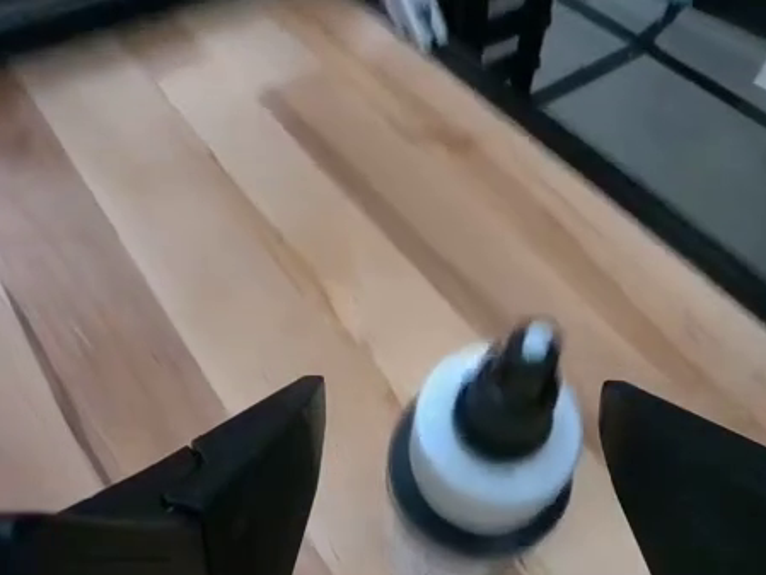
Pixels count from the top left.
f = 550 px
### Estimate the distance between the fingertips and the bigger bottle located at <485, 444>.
I'd put it at 0.029 m.

